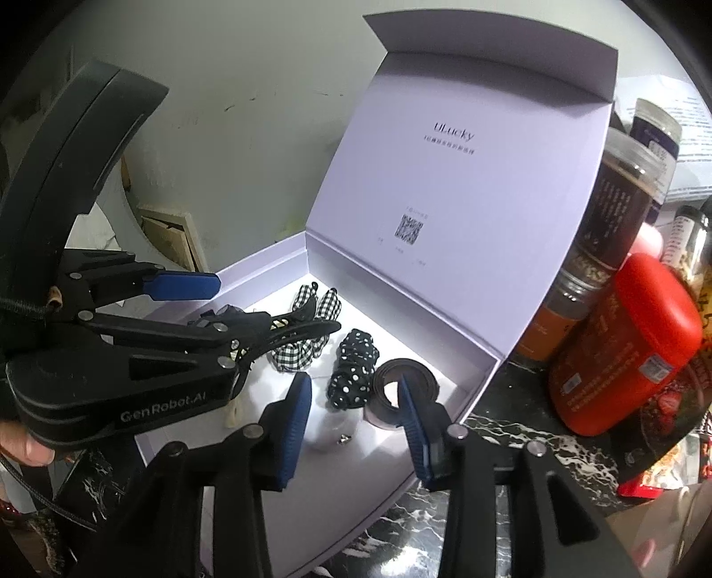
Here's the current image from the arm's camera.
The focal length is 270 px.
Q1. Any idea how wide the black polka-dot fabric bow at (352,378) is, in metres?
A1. 0.024 metres

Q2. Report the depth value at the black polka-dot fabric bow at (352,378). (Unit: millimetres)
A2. 167 millimetres

